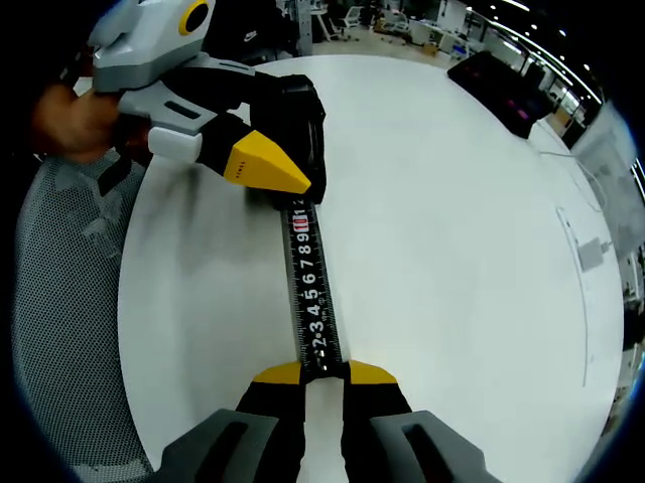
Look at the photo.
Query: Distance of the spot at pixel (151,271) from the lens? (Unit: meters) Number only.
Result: 0.155
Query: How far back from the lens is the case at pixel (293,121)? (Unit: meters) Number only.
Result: 0.118
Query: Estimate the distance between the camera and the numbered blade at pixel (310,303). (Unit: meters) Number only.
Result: 0.121
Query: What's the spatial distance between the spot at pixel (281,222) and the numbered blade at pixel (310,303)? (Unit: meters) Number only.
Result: 0.070
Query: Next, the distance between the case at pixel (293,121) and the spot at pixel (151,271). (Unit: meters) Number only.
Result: 0.181
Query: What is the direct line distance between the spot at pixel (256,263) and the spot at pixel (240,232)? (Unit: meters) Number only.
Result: 0.031
